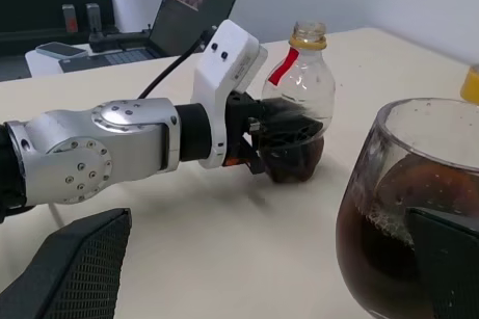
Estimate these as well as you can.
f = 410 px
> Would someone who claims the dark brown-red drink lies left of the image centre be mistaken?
yes
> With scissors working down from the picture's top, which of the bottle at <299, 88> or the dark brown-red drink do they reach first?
the bottle
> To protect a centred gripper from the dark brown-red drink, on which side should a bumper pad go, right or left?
right
